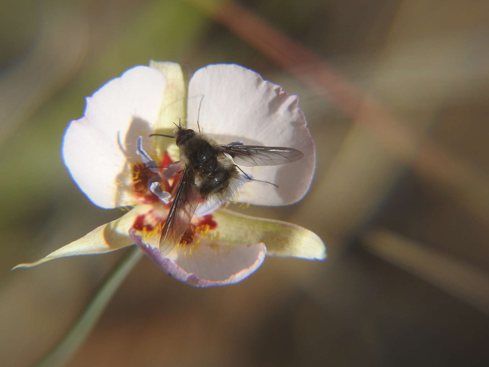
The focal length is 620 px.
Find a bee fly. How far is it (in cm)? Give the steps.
Position in the image: (212, 176)
Edges: (159, 245), (291, 148)
Size in the image = √((291 - 159)² + (245 - 148)²) = 164 px
Real size ≈ 1.5 cm
Depth = focal length × real size / size in the image = 620 × 1.5 / 164 = 5.7 cm
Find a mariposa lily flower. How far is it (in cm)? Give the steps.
Position in the image: (154, 171)
Edges: (64, 137), (299, 198)
Size in the image = √((299 - 64)² + (198 - 137)²) = 243 px
Real size ≈ 2.3 cm
Depth = focal length × real size / size in the image = 620 × 2.3 / 243 = 5.9 cm
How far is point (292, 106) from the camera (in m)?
0.058
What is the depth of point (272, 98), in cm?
5.8
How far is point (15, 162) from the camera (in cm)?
7.9
